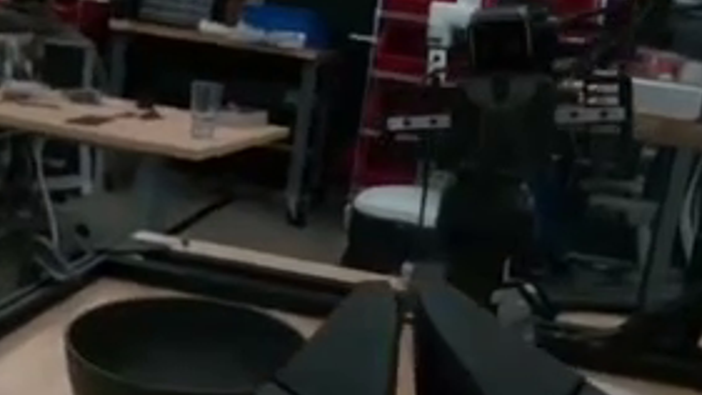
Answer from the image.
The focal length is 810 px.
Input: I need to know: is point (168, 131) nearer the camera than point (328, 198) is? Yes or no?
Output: Yes.
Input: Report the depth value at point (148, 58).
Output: 4.78 metres.
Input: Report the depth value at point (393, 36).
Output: 4.56 metres.
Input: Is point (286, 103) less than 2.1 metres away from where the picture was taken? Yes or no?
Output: No.
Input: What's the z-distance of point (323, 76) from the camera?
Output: 4.74 metres.
